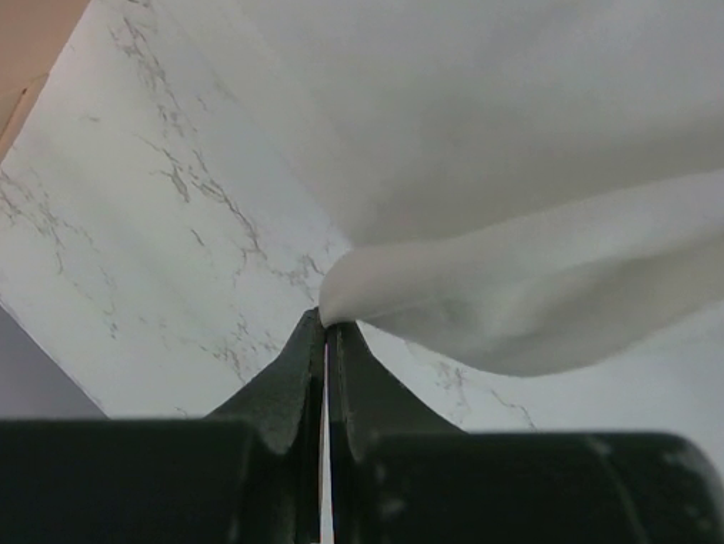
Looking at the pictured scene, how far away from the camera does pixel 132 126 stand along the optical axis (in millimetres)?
181

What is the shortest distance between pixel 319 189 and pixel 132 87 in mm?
70

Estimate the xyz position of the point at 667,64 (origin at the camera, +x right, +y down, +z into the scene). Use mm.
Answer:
(57, -38, 104)

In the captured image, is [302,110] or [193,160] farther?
[193,160]

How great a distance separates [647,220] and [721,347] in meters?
0.04

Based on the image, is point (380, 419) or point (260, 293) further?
point (260, 293)

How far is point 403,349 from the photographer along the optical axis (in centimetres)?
18.4

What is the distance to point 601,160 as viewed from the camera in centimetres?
12.0

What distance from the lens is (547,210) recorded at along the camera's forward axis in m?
0.13

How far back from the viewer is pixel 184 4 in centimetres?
14.4

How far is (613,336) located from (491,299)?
3.1 cm

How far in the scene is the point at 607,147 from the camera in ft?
0.39

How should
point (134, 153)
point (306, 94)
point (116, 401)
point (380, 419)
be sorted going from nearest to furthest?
point (380, 419) < point (306, 94) < point (134, 153) < point (116, 401)

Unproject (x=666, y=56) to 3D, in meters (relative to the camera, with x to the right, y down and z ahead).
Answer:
(0.056, -0.040, 0.103)

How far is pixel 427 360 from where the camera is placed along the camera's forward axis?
0.18 m

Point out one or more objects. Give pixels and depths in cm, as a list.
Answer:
- white t-shirt (540, 120): 12.1 cm

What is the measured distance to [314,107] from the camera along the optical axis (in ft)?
0.47

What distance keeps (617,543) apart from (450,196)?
4.58 inches
